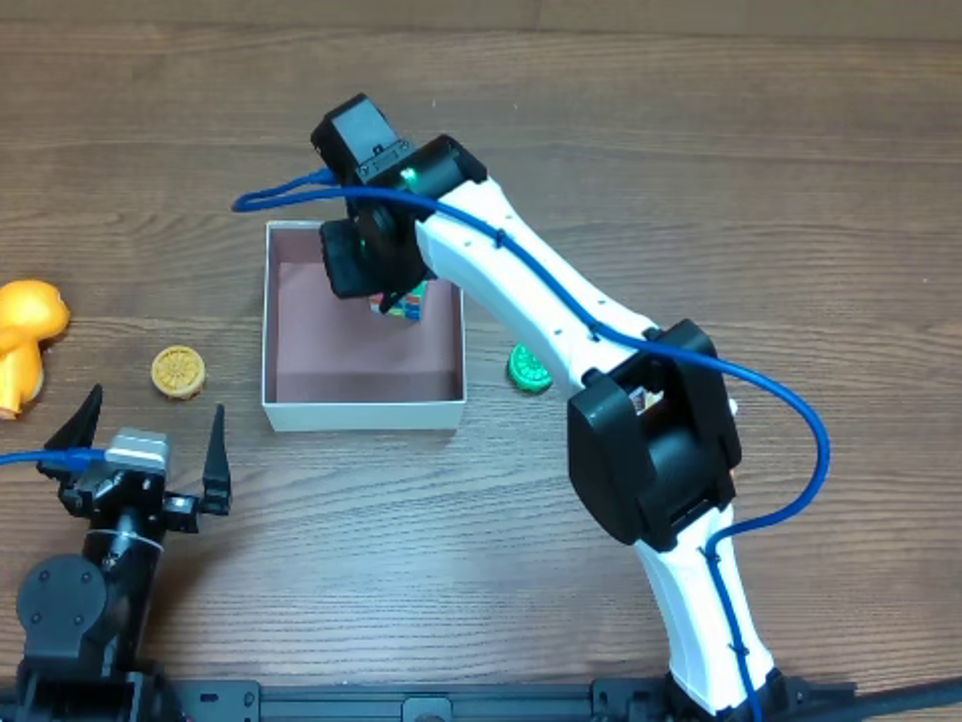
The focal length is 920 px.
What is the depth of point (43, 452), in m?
0.69
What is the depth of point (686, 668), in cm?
68.5
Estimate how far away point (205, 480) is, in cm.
69.9
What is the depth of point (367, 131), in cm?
69.4
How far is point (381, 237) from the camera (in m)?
0.65
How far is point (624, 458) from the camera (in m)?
0.53
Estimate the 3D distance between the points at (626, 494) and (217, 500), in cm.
33.6
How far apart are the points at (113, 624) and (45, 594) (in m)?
0.05
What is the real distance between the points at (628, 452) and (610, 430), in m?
0.02
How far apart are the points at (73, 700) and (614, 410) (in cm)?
42.1
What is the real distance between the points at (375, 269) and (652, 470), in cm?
33.0
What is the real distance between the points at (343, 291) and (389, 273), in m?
0.04
